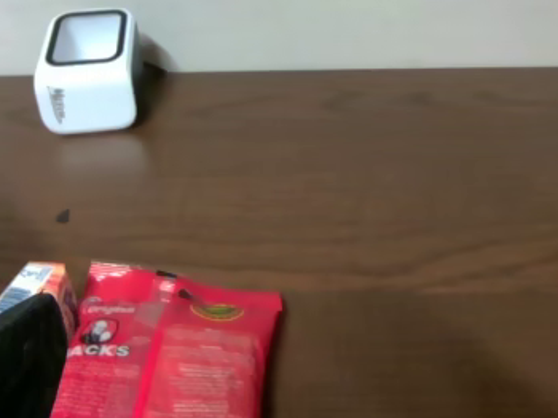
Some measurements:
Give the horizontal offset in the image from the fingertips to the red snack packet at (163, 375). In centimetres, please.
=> 6.9 centimetres to the left.
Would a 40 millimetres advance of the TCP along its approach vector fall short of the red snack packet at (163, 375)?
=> yep
